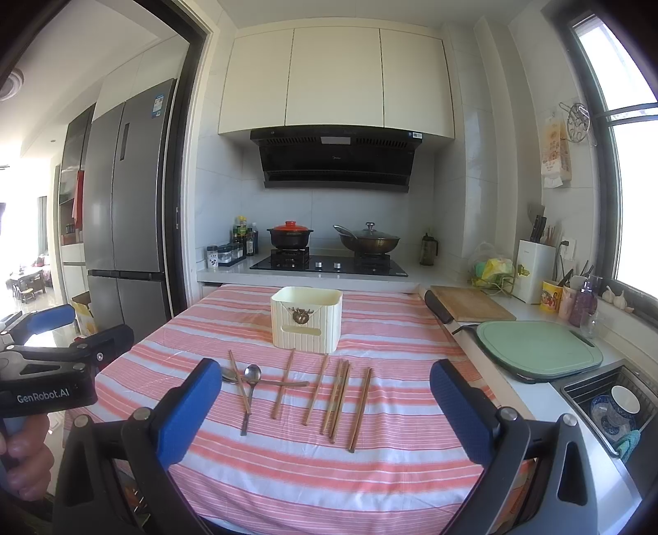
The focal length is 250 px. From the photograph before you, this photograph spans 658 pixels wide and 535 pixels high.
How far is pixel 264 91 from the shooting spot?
102.9 cm

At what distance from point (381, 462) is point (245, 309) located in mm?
661

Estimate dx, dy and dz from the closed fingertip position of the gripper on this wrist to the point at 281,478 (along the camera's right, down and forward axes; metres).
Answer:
(-0.058, 0.219, 0.129)

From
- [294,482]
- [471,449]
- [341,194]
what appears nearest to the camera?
[471,449]

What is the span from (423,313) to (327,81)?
47.57 inches

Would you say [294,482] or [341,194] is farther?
[341,194]

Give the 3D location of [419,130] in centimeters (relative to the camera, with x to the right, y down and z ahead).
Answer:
(47.6, -77.3, 103.2)

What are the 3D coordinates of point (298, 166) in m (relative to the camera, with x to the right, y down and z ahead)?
(-0.151, -0.686, 1.355)

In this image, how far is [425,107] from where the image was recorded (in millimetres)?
989

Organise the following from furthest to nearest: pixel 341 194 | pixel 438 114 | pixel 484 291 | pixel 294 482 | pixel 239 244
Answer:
1. pixel 341 194
2. pixel 239 244
3. pixel 438 114
4. pixel 484 291
5. pixel 294 482

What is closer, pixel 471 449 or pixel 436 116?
pixel 471 449

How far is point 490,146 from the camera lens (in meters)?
0.905

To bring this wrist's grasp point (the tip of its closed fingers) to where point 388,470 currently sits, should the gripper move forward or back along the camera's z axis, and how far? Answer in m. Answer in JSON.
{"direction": "forward", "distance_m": 0.142}

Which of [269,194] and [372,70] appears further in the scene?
[269,194]

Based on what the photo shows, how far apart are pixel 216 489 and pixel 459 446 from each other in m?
0.362

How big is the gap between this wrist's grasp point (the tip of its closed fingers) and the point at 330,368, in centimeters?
42.6

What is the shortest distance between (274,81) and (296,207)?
81.7 centimetres

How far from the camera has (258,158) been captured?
1496 millimetres

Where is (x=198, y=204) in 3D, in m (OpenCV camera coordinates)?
(-0.604, -0.382, 1.064)

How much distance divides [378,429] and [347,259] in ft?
3.848

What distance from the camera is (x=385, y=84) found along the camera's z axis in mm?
975

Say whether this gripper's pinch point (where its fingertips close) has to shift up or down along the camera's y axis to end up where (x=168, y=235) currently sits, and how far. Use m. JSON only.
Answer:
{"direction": "up", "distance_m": 0.262}

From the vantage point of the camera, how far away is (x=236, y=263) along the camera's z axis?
51.16 inches

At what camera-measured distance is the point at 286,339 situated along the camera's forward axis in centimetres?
59.7

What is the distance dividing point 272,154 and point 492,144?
1.195 meters

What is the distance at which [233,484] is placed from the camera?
9.35 inches

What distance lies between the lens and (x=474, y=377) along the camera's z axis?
18.52 inches
